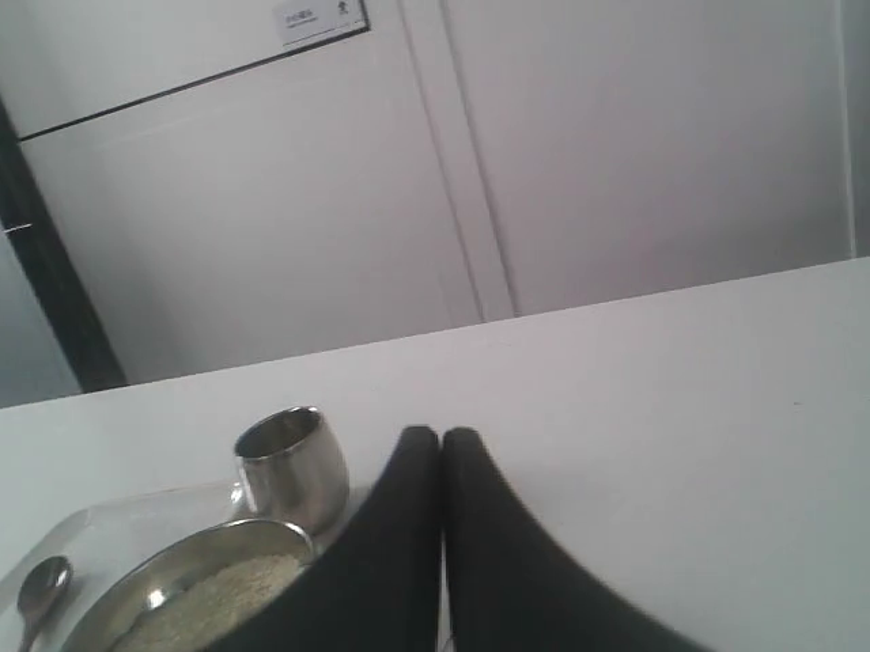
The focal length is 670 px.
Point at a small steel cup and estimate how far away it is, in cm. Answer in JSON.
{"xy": [291, 467], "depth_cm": 47.7}
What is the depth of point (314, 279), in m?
1.268
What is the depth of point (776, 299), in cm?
66.7
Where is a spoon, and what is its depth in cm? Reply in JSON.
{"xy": [46, 583], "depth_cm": 51.5}
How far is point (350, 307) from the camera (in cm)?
127.8
